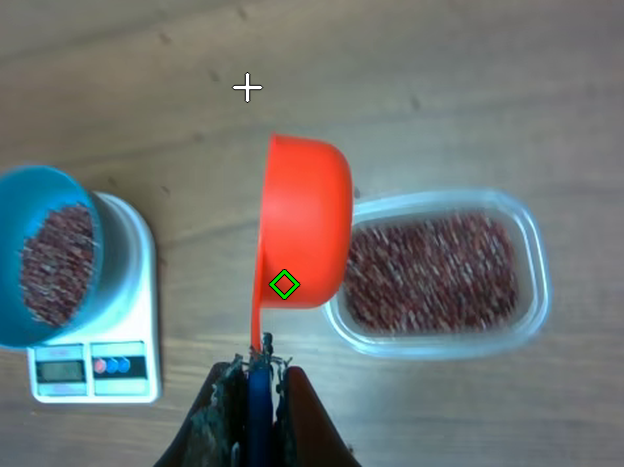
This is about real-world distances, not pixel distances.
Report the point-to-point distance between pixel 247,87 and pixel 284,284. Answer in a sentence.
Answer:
It comes to 0.366 meters.
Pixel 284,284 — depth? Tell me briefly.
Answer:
0.135 meters from the camera.
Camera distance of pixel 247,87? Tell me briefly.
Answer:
About 0.452 meters.
